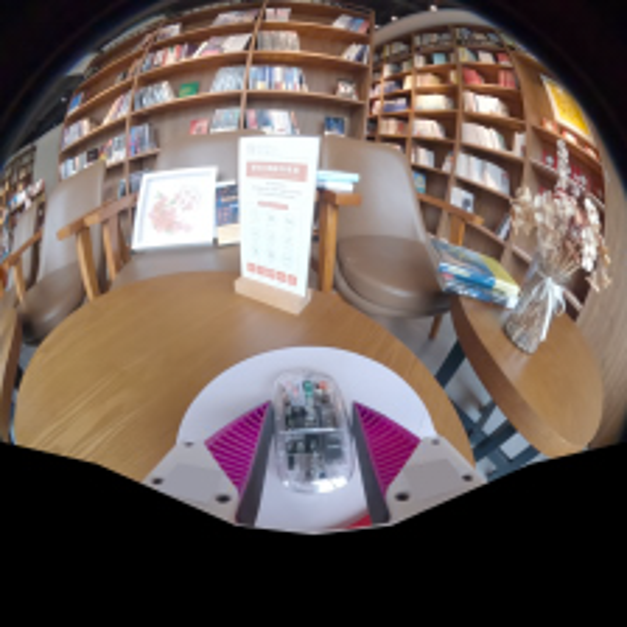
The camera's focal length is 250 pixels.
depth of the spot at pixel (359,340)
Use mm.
297 mm.

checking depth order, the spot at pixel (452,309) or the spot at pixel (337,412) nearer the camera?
The spot at pixel (337,412).

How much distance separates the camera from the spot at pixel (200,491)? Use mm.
61 mm.

